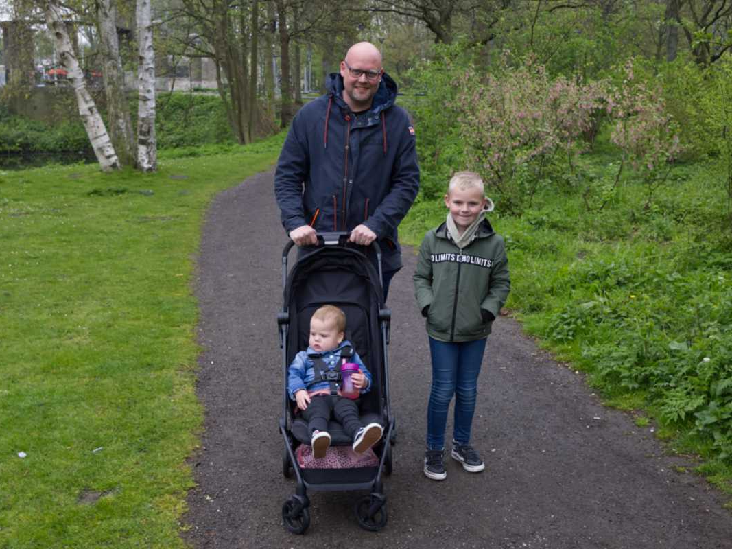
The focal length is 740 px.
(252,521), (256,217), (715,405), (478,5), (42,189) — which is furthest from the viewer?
(478,5)

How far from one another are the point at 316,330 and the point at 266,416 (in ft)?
5.12

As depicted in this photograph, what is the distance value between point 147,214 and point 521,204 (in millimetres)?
7655

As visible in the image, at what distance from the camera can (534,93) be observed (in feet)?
39.9

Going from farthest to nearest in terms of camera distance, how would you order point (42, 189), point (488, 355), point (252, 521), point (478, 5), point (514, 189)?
point (478, 5) > point (42, 189) > point (514, 189) > point (488, 355) > point (252, 521)

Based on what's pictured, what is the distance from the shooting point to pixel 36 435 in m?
5.13

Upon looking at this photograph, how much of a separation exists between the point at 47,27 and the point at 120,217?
6.71 metres

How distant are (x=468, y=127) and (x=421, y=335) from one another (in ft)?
18.7

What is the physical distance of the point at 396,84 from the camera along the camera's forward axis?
459cm

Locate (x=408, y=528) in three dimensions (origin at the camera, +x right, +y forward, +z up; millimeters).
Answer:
(234, 4040, -1395)

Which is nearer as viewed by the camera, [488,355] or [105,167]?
[488,355]

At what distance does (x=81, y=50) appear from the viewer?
25274 mm

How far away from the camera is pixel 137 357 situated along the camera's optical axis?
679 centimetres

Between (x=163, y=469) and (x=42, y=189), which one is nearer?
(x=163, y=469)

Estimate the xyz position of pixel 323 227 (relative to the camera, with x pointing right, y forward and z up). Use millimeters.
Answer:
(-269, 4648, 297)

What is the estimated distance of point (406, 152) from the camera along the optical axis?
4.61m

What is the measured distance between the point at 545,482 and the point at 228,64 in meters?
30.4

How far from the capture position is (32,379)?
246 inches

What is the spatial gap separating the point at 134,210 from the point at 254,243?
424 centimetres

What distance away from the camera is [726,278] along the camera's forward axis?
24.2 feet

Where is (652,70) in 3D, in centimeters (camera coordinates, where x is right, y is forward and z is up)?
(675, 1738, 482)

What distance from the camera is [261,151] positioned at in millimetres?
30584

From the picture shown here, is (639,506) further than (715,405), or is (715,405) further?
(715,405)
